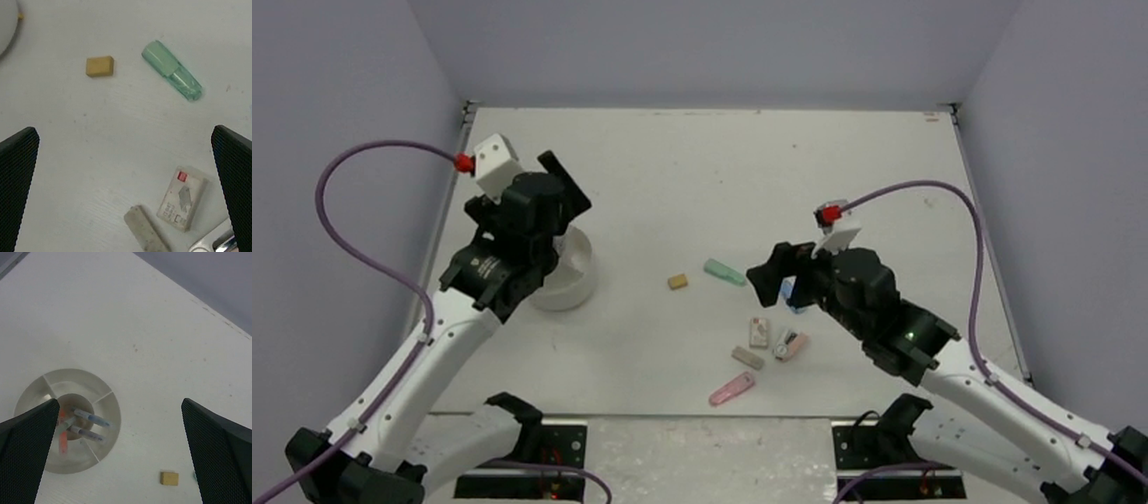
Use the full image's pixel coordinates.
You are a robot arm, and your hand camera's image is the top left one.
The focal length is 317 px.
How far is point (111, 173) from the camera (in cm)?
35.2
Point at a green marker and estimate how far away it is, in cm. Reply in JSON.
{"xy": [172, 71], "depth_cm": 34.7}
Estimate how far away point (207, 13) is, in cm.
36.5
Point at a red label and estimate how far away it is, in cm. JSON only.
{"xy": [182, 176], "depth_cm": 30.6}
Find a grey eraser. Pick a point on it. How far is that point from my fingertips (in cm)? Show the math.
Where the fingertips would meet: at (124, 126), depth: about 14.9 cm
Grey eraser: at (146, 234), depth: about 30.9 cm
Ahead = object depth - fingertip depth = 30.9 - 14.9 = 16.0 cm
Right of the fingertips: about 2.0 cm
Down from the fingertips: about 12.6 cm
Distance = sqrt(ahead^2 + right^2 + down^2) = sqrt(16.0^2 + 2.0^2 + 12.6^2) = 20.5 cm
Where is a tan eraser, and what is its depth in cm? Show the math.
Location: (100, 67)
Opposite edges: (85, 67), (113, 65)
Span in pixels = sqrt((113 - 85)^2 + (67 - 65)^2) = 28 px
True span: about 3.6 cm
Depth = focal length * true span / span in pixels = 317 * 3.6 / 28 = 40.8 cm
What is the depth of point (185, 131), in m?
0.33
